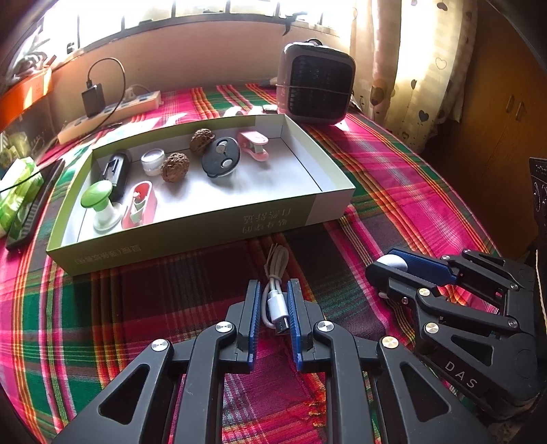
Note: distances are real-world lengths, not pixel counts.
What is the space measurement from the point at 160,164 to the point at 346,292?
20.2 cm

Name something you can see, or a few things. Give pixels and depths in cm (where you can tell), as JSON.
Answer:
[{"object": "box", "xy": [191, 236], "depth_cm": 12.8}, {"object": "bundled white cable", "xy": [275, 290]}]

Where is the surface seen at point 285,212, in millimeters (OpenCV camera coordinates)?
(8, -13, 142)

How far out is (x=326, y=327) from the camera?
78 millimetres

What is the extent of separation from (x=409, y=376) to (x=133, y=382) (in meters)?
0.10

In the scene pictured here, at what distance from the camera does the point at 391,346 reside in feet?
0.20

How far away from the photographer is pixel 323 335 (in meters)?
0.07

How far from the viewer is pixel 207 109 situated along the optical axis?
1.034ft

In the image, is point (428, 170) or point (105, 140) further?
point (428, 170)

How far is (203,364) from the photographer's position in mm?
57

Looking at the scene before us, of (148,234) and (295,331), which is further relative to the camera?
(148,234)

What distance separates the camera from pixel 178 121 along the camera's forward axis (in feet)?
0.89

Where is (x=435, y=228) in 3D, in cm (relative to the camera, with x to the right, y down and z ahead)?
(18.8, -0.4, 19.2)

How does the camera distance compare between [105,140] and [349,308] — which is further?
[105,140]

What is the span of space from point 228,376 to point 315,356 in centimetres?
6.1

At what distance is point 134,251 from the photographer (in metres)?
0.12

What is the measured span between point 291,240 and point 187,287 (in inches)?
3.24

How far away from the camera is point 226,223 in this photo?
0.13 metres
